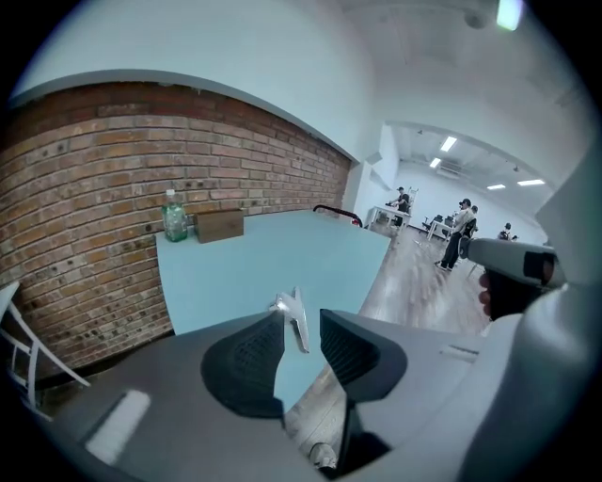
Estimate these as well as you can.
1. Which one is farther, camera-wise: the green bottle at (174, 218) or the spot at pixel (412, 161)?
Probably the spot at pixel (412, 161).
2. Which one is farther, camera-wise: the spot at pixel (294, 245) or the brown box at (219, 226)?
Probably the spot at pixel (294, 245).
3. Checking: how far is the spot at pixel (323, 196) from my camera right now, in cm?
About 149.0cm from the camera.
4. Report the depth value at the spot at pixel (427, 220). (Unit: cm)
Maybe 423.3cm.
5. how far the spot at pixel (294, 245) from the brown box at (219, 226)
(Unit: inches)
About 12.4in apart.
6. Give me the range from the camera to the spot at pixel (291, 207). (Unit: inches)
That's 45.5in.
